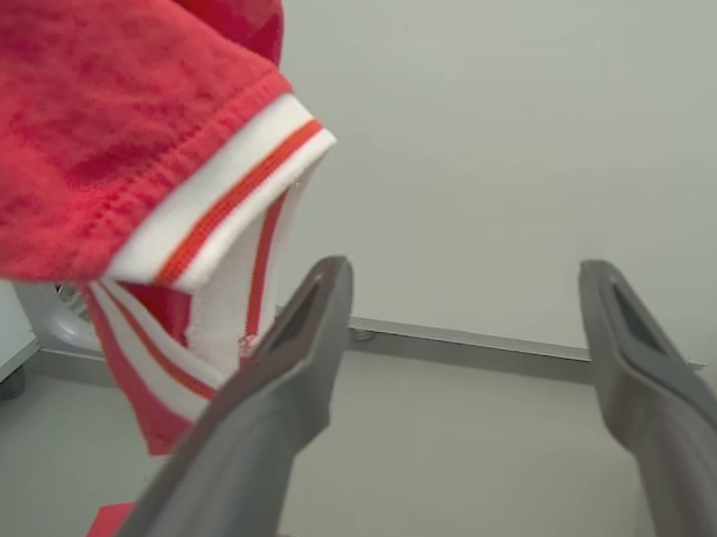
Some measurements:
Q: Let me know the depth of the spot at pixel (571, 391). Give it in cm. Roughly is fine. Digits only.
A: 77
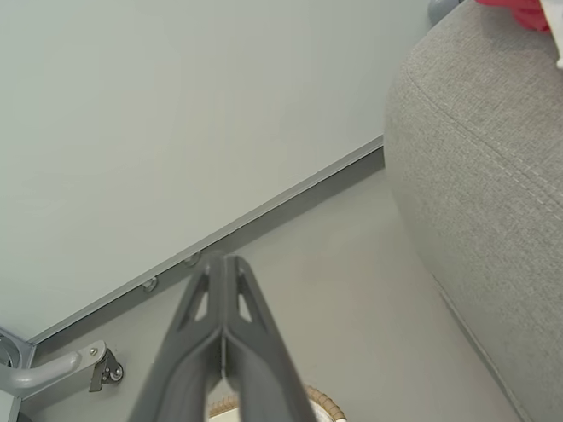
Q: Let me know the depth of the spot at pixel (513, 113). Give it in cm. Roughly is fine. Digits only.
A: 26
